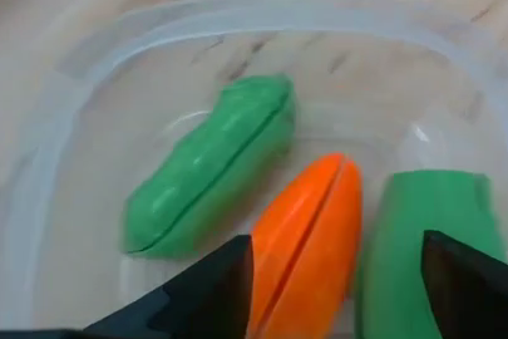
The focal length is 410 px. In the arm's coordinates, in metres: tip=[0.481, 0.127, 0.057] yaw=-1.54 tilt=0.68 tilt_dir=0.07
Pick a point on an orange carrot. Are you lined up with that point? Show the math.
Orange carrot: pixel (312, 245)
Spot straight below the gripper: (332, 258)
Gap right in the picture ≈ -0.006 m
Gap up in the picture ≈ 0.004 m
Picture right, in the arm's axes = (cos(yaw), sin(yaw)) = (cos(-1.54), sin(-1.54)) = (0.031, -1.000)
Picture up, in the arm's axes = (-sin(yaw), cos(yaw)) = (1.000, 0.031)
Move = gap right · picture right + gap up · picture up = -0.006 · (0.031, -1.000) + 0.004 · (1.000, 0.031) = (0.004, 0.006) m
Goal = tip + move = (0.481, 0.127) + (0.004, 0.006) = (0.485, 0.133) m
Distance to move = √(0.004² + 0.006²) = 0.007 m
Lined up (within 0.02 m)? 0.007 < 0.02, so yes
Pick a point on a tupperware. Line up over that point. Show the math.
Tupperware: pixel (482, 63)
Spot straight below the gripper: (332, 258)
Gap right in the picture ≈ 0.072 m
Gap up in the picture ≈ 0.092 m
Picture right, in the arm's axes = (cos(yaw), sin(yaw)) = (cos(-1.54), sin(-1.54)) = (0.031, -1.000)
Picture up, in the arm's axes = (-sin(yaw), cos(yaw)) = (1.000, 0.031)
Move = gap right · picture right + gap up · picture up = 0.072 · (0.031, -1.000) + 0.092 · (1.000, 0.031) = (0.094, -0.069) m
Goal = tip + move = (0.481, 0.127) + (0.094, -0.069) = (0.575, 0.058) m
Distance to move = √(0.094² + (-0.069)²) = 0.117 m
Lined up before the move (within 0.02 m)? 0.117 ≥ 0.02, so no
